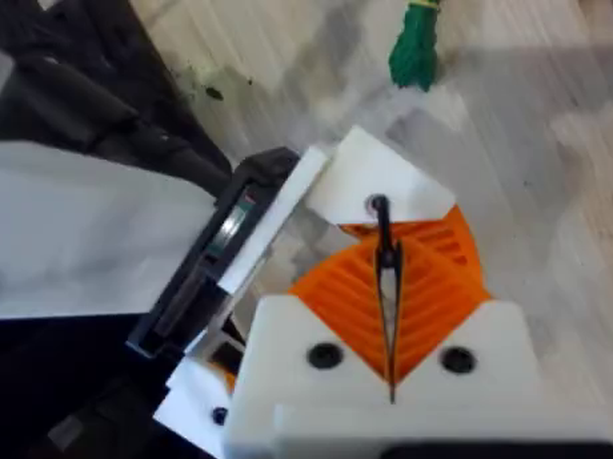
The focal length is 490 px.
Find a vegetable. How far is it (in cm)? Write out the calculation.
Position in the image: (416, 48)
Edges: (394, 43), (434, 45)
Size in the image = sqrt((434 - 394)^2 + (45 - 43)^2) = 40 px
Physical size ≈ 2.7 cm
Distance from the camera = focal length * physical size / size in the image = 490 * 2.7 / 40 = 33.1 cm
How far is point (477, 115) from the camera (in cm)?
35.0
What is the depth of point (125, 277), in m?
0.180
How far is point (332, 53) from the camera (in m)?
0.356
